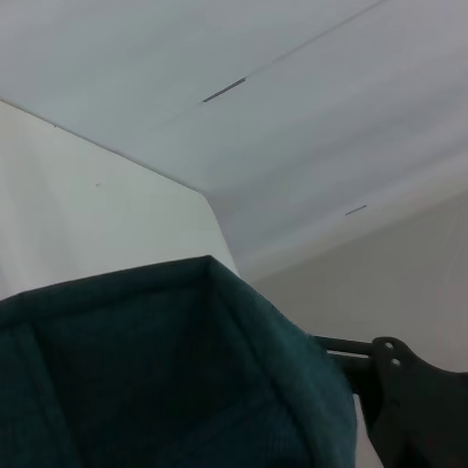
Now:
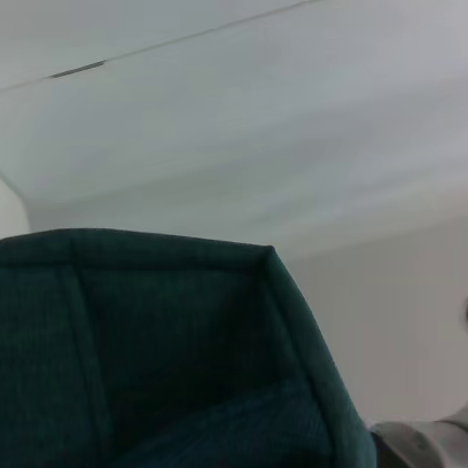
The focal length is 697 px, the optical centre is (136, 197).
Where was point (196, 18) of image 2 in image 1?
[320, 22]
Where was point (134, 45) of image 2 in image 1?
[269, 58]
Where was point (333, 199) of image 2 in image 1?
out of view
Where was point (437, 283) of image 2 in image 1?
out of view
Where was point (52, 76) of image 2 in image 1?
[203, 101]
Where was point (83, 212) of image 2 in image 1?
[263, 190]
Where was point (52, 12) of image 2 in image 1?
[189, 59]
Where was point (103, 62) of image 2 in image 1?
[245, 78]
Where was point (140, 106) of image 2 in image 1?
[289, 99]
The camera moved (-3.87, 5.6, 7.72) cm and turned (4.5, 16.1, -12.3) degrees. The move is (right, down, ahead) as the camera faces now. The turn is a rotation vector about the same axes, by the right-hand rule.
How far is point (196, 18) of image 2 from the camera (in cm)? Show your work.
Match in image 1: (320, 22)
Lens distortion: small
Corrected for the turn = (320, 22) rotated by (-4.5, -16.1, 12.3) degrees = (146, 105)
Disparity in y = 105 - 18 = 87 px
Pixels from centre = 105 - 197 = -92 px
Depth = (focal length * move down - pixels from centre * move ahead) / disparity = (697 * 5.6 - (-92) * 7.72) / 87 = (3903.2 - (-710.24)) / 87 = 4613.44 / 87 = 53.0 cm
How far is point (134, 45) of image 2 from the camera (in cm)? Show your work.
Match in image 1: (269, 58)
Lens distortion: small
Corrected for the turn = (269, 58) rotated by (-4.5, -16.1, 12.3) degrees = (92, 126)
Disparity in y = 126 - 45 = 81 px
Pixels from centre = 126 - 197 = -71 px
Depth = (focal length * move down - pixels from centre * move ahead) / disparity = (697 * 5.6 - (-71) * 7.72) / 81 = (3903.2 - (-548.12)) / 81 = 4451.32 / 81 = 55.0 cm
